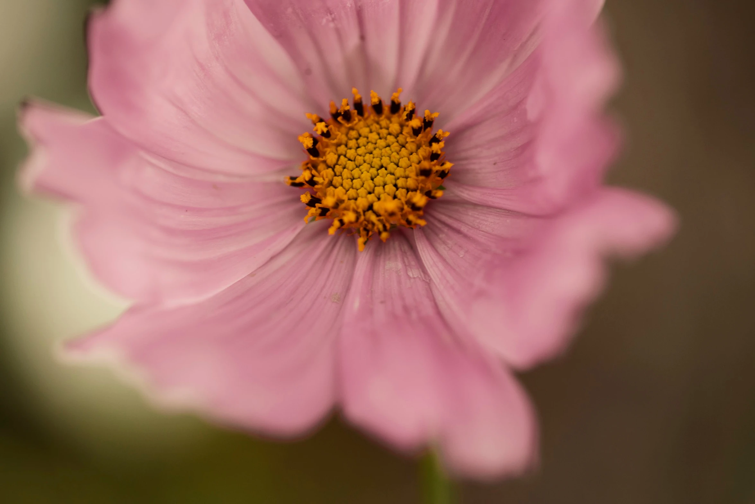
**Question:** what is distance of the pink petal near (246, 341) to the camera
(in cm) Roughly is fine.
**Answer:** 8

